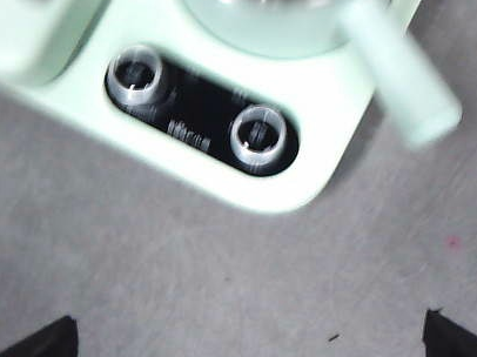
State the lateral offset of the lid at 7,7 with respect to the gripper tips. From here, 14.7 cm to the left.
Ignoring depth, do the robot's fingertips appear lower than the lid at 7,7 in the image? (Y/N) Y.
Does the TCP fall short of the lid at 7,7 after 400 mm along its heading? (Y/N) N
